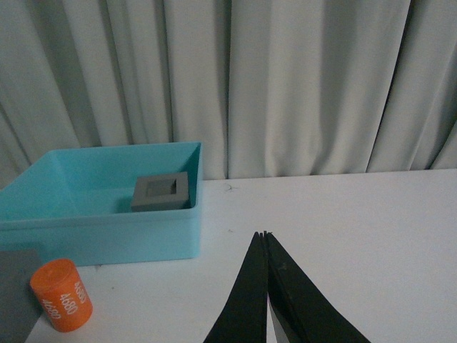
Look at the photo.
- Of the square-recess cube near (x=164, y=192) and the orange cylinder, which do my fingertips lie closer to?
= orange cylinder
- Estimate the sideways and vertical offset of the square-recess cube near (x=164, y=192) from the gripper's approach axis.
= 4.6 inches left, 7.7 inches down
